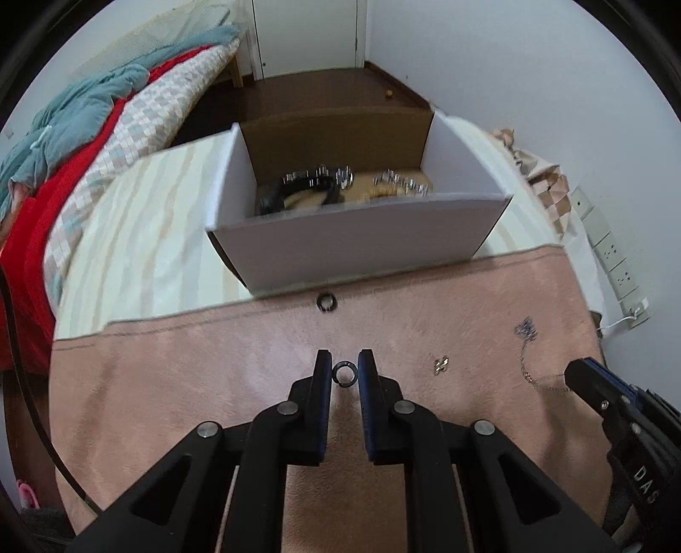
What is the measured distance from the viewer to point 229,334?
167 mm

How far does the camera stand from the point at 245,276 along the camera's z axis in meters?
0.162

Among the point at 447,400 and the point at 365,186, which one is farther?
the point at 365,186

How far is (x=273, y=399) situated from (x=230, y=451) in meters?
0.090

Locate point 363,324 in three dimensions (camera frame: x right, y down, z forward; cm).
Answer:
(1.4, 2.3, 17.1)

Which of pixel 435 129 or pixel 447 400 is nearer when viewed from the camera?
pixel 447 400

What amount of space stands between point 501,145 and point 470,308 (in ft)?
0.889

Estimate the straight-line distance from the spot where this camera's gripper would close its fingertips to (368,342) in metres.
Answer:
0.039

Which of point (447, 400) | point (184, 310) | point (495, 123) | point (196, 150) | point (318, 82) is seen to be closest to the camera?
point (447, 400)

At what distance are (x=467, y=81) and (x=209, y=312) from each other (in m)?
1.289

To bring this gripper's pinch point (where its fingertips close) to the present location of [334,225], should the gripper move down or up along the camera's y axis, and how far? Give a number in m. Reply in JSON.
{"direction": "up", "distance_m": 0.068}

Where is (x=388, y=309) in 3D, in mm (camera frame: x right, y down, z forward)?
(31, 14, 177)

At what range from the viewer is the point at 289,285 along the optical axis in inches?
7.08

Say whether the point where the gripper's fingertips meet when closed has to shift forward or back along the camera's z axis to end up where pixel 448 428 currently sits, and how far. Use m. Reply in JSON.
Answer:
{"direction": "back", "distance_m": 0.059}

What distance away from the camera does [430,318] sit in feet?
0.568

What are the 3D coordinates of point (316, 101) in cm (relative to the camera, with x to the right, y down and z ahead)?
(-15.4, -112.1, 125.6)

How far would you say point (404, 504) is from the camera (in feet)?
0.381

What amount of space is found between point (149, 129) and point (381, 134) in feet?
1.628

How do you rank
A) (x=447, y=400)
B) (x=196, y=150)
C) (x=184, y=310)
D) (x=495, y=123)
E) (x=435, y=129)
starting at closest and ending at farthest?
1. (x=447, y=400)
2. (x=184, y=310)
3. (x=435, y=129)
4. (x=196, y=150)
5. (x=495, y=123)

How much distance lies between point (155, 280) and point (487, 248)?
291mm

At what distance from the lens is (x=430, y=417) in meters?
0.072

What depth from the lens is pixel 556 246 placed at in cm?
20.8

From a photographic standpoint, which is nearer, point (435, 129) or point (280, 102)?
point (435, 129)

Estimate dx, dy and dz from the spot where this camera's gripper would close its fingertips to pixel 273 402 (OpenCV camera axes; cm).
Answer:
(-4.2, 3.5, 1.7)

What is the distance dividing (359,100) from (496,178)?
153.2 cm

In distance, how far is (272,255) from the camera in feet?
0.481

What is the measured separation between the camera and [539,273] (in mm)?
192
